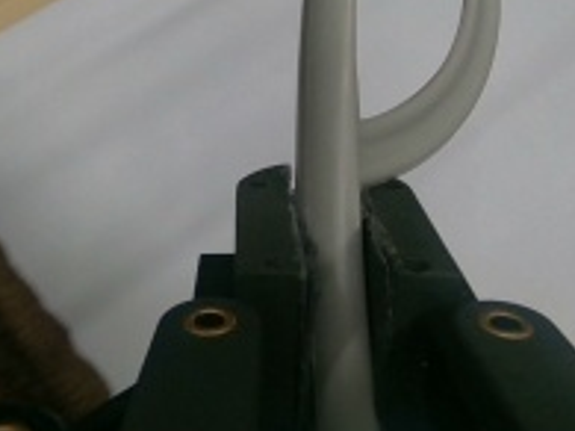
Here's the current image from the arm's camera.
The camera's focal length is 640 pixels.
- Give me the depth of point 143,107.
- 0.367 metres
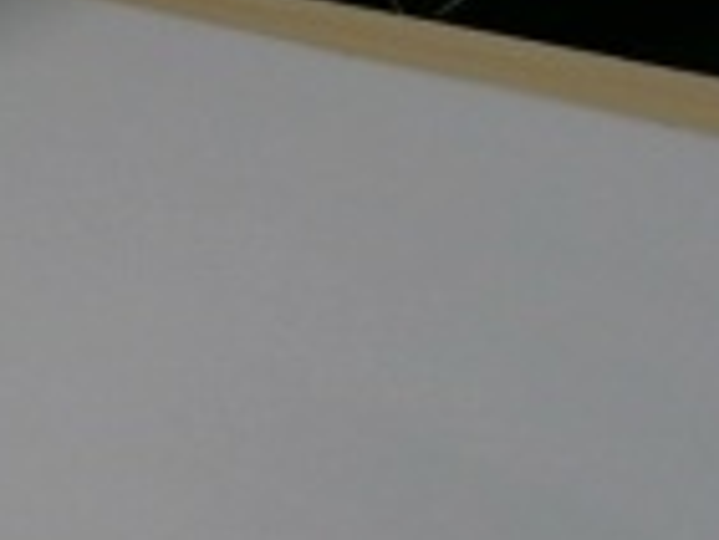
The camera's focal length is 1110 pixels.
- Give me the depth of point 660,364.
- 0.339 metres
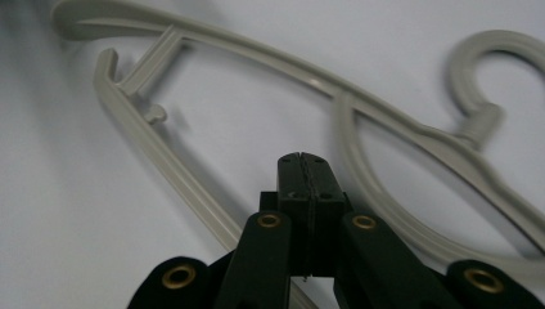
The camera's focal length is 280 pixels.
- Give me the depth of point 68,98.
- 0.172 metres
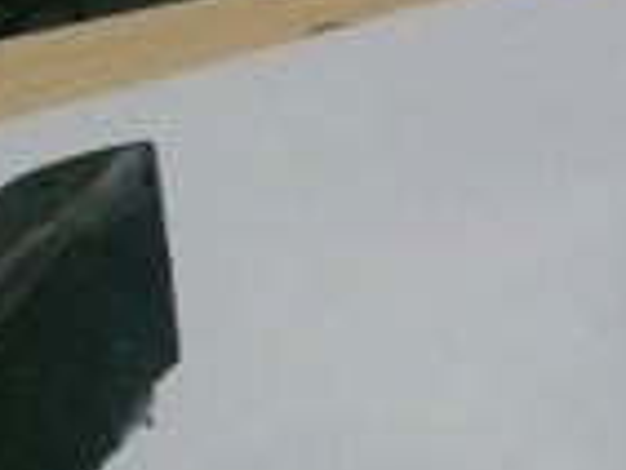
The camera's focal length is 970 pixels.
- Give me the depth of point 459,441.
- 0.337 metres
